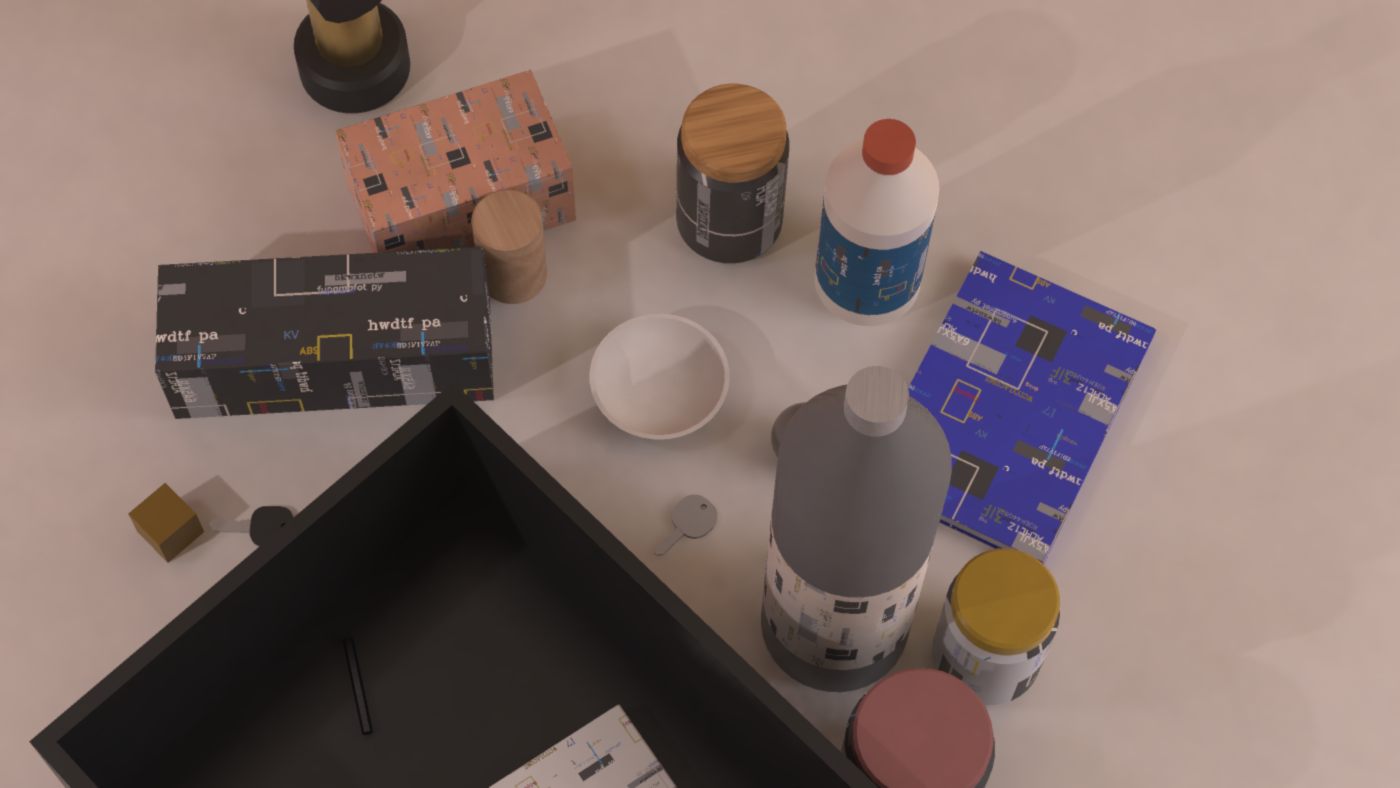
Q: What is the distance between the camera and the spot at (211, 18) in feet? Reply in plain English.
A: Roughly 5.3 ft.
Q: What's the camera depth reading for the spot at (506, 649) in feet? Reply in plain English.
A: That's 4.6 ft.
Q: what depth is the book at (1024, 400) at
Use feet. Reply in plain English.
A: 4.8 ft from the camera.
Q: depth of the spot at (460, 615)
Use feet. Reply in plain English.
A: That's 4.7 ft.
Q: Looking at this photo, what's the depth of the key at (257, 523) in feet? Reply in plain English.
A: 4.7 ft.
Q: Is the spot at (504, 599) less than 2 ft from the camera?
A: No
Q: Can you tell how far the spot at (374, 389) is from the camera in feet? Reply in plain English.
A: Looks like 4.8 ft.
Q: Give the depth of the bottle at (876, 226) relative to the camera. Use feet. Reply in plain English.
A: Its depth is about 4.6 ft.
